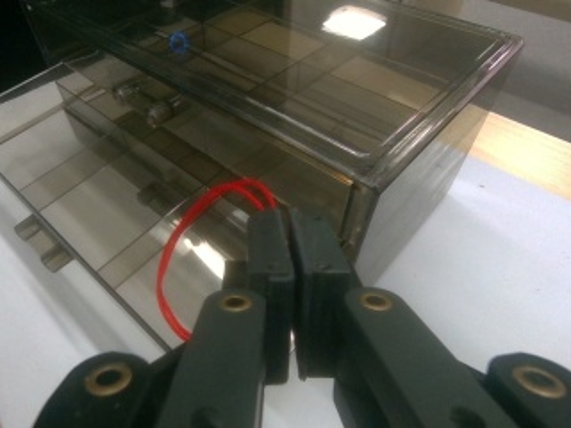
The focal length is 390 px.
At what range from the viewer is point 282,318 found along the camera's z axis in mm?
78

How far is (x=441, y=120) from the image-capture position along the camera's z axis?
0.14 m

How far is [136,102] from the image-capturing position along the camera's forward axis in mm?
180

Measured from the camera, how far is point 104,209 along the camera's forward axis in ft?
0.81

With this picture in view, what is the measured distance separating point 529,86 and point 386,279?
1.61 metres

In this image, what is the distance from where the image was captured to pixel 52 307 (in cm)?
19.9

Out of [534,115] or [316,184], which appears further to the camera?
[534,115]

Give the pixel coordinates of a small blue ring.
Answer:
[179,43]

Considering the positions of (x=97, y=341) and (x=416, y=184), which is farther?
(x=97, y=341)

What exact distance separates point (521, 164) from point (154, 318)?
28.4 cm

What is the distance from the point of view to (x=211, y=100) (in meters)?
0.15

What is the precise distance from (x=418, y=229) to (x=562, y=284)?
0.08 meters

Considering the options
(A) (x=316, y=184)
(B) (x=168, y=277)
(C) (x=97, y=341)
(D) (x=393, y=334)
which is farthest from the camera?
(B) (x=168, y=277)

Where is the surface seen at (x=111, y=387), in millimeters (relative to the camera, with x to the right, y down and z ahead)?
(-25, 25, 54)

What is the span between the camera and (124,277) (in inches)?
8.40

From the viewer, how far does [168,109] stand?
0.17 metres

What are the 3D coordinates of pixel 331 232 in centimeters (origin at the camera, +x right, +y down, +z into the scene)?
(1.1, 0.4, 9.3)

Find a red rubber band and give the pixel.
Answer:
(179, 259)

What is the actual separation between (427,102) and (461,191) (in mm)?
137
